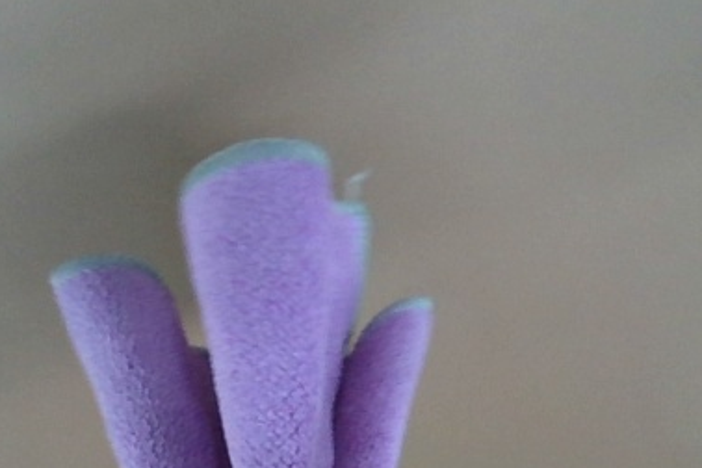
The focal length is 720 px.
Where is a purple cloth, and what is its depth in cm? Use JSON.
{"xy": [296, 437], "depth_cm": 15.9}
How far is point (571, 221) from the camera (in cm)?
47.9
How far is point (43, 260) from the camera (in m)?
0.480
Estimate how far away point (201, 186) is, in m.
0.174
